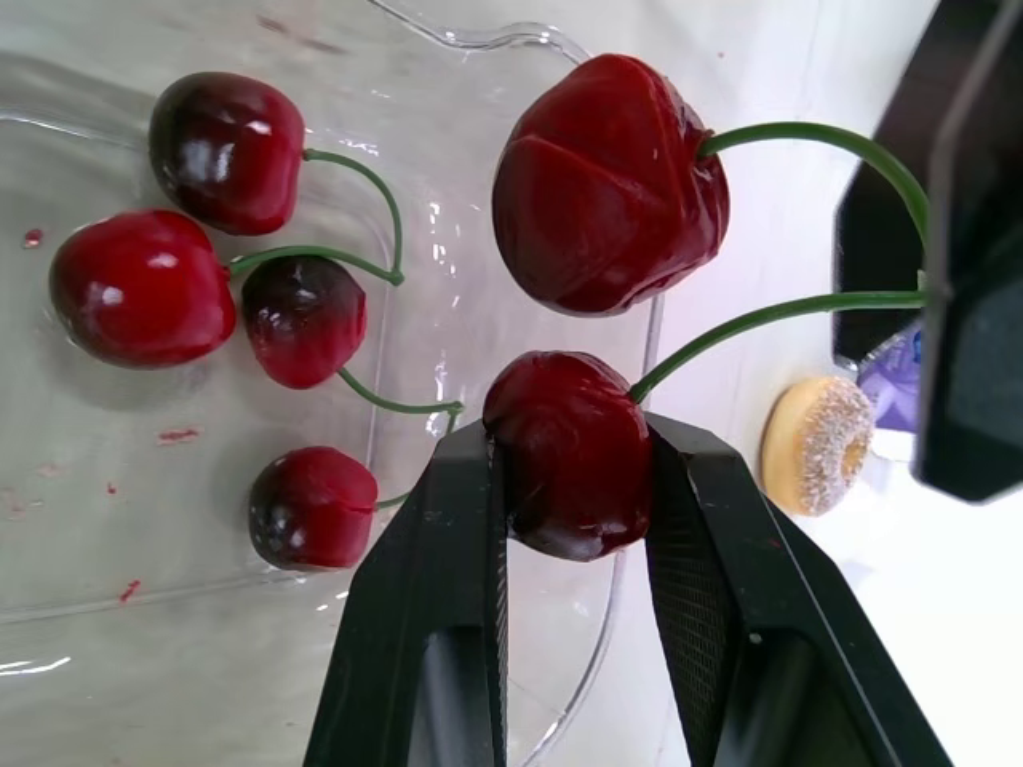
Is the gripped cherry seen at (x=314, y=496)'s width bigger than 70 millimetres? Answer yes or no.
no
